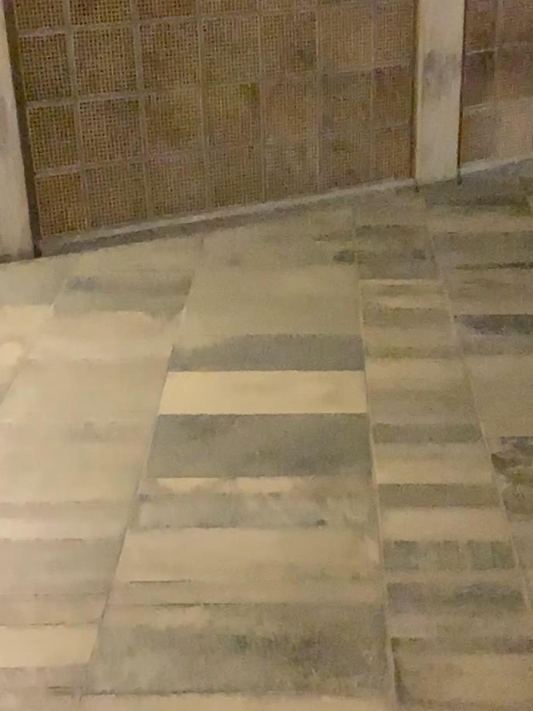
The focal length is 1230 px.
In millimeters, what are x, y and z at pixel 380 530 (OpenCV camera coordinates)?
(270, 414, 2897)

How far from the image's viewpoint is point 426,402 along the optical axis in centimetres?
349

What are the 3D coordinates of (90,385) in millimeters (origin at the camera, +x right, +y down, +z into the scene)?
(-519, 89, 3665)

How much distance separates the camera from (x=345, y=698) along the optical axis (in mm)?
2361

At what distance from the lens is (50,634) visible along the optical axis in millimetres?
2576

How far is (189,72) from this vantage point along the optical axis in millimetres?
4727

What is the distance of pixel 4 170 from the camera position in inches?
178

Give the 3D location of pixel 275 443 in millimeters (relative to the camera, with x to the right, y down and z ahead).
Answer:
(27, 237, 3307)

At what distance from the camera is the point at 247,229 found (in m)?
4.86

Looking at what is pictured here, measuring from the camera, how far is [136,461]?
324 cm

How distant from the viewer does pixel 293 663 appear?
2.46 metres

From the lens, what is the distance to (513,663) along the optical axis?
95.6 inches
